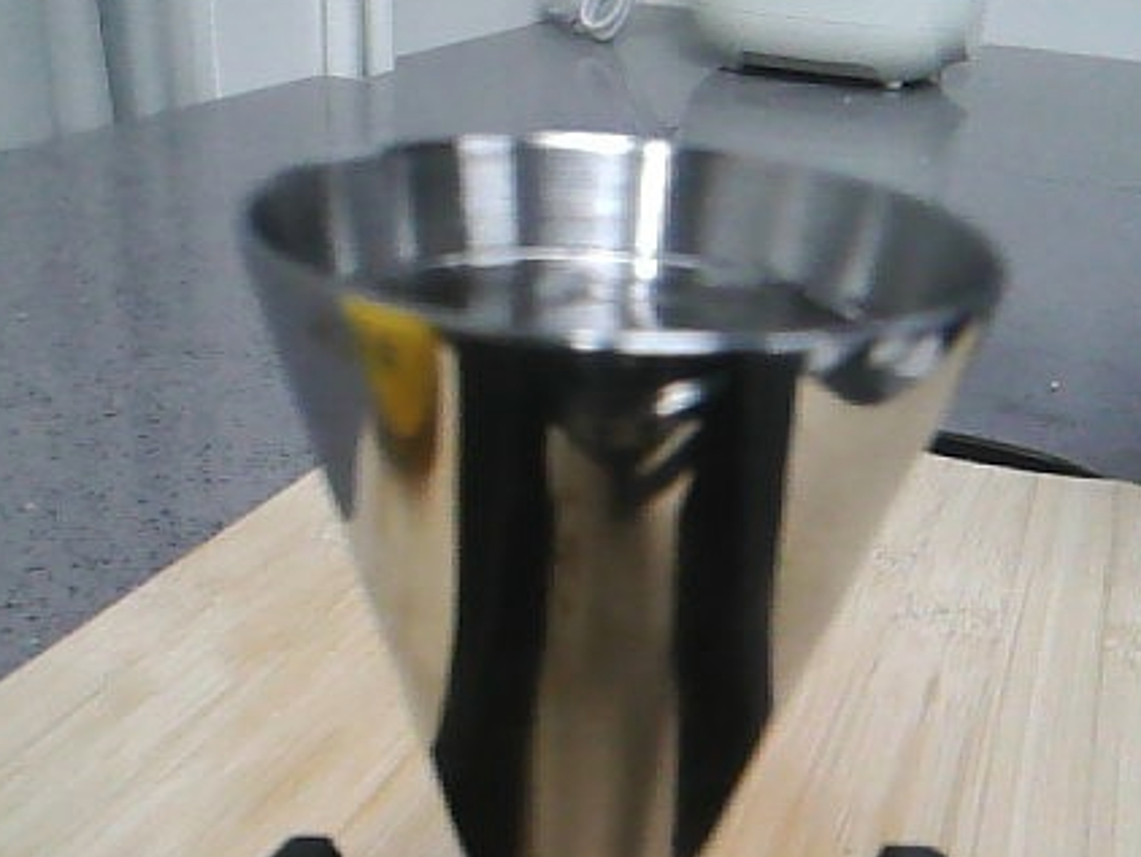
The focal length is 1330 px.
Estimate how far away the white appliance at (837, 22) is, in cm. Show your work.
Actual size ≈ 19.3 cm
Edges: (698, 22), (972, 22)
Apparent size = 972 - 698 = 274 px
Depth = focal length · actual size / apparent size = 1330 · 19.3 / 274 = 93.7 cm
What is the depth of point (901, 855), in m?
0.110
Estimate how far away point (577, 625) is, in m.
0.076
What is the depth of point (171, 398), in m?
0.389
